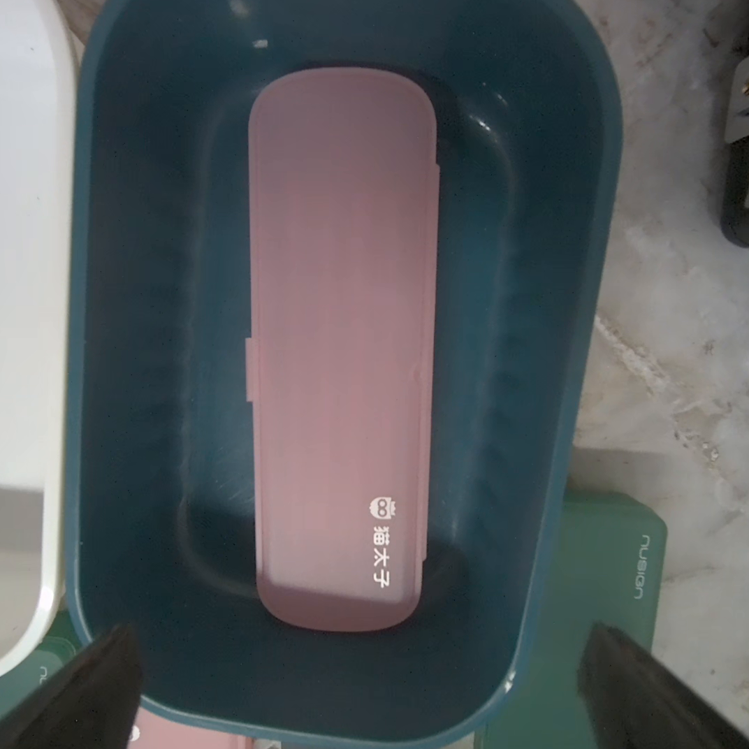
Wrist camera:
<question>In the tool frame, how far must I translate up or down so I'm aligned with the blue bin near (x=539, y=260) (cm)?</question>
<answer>The gripper should go 4.9 cm up.</answer>
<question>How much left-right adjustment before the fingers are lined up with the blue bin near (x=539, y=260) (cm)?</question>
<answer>Maybe 6.4 cm to the right.</answer>
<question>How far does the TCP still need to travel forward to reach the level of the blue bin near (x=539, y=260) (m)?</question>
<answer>Around 0.115 m to go.</answer>
